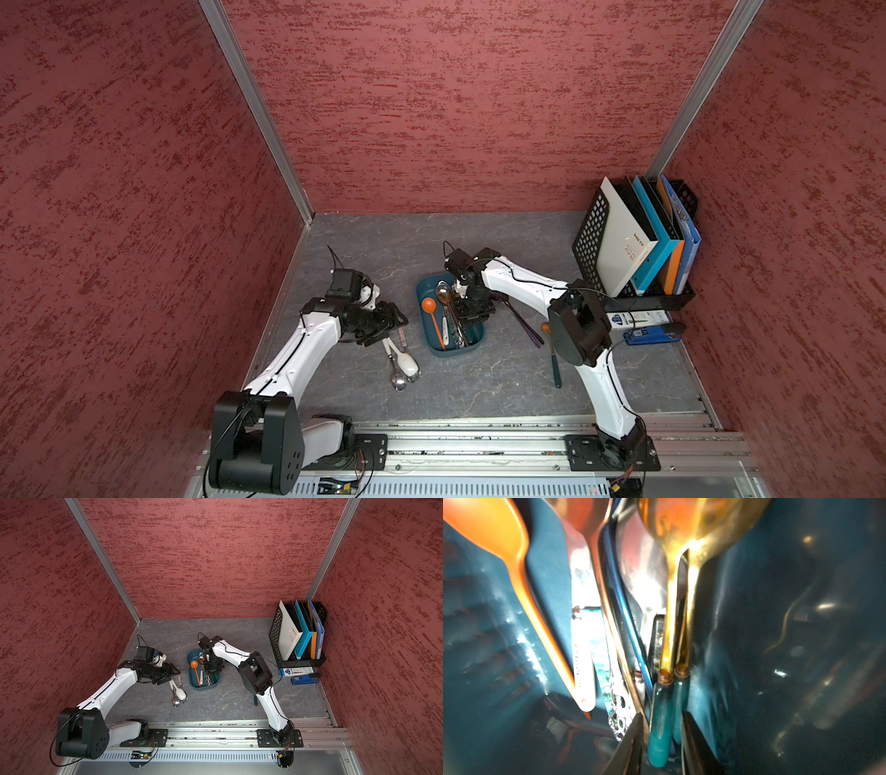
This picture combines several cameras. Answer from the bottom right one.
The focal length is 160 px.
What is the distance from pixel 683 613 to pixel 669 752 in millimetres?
101

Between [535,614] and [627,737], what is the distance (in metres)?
0.09

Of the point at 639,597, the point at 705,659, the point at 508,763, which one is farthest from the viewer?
the point at 508,763

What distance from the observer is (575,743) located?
0.462 ft

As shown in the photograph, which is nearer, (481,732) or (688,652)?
(688,652)

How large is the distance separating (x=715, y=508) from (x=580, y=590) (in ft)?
0.21

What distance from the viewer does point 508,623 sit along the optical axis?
0.340 ft

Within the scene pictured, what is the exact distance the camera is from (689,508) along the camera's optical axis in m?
0.04

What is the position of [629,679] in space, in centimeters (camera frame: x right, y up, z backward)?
(-2.0, -2.6, -9.5)

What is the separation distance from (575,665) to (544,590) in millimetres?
46

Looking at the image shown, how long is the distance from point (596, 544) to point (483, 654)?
103 millimetres

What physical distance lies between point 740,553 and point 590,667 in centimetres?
10.2

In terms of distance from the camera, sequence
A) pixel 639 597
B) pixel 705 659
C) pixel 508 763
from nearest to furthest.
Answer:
1. pixel 639 597
2. pixel 705 659
3. pixel 508 763

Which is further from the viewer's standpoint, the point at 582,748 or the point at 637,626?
the point at 582,748

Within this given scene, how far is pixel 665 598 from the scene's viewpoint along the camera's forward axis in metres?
0.07

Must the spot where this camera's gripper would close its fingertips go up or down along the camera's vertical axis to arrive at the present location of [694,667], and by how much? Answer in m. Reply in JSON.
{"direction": "up", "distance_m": 0.031}

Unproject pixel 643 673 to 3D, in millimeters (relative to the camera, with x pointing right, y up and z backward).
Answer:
(-10, -21, -89)

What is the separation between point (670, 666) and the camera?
0.07 m

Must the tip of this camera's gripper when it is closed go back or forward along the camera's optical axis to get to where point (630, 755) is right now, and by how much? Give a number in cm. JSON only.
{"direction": "back", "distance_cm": 3.0}

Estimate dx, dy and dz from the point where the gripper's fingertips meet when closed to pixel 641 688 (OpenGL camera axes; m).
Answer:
(-0.013, 0.018, -0.002)

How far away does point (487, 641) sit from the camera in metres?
0.10

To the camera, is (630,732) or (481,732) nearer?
(630,732)

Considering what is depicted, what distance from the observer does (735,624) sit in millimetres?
73

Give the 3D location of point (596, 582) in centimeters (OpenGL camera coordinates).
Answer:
(-3.0, 2.2, -7.1)

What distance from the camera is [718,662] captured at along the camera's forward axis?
0.09 m

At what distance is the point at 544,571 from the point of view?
0.282ft

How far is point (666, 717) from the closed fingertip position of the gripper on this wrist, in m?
0.009
